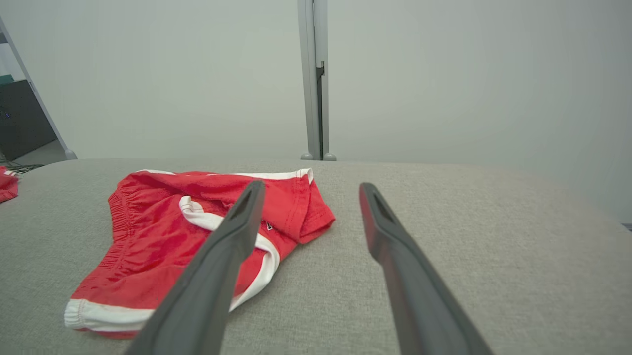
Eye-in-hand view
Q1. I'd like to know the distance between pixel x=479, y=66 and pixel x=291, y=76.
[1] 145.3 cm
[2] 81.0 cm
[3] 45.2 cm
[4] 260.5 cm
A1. 3

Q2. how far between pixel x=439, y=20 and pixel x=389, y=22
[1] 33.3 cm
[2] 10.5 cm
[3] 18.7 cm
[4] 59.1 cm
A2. 2

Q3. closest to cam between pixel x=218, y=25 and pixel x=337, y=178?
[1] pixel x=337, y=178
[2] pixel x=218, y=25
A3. 1

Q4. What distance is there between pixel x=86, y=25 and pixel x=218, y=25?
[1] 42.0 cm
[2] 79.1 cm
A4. 1

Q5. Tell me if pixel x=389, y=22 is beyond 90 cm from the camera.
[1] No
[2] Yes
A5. 1

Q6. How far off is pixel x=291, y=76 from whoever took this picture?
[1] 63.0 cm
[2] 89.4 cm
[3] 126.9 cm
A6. 1

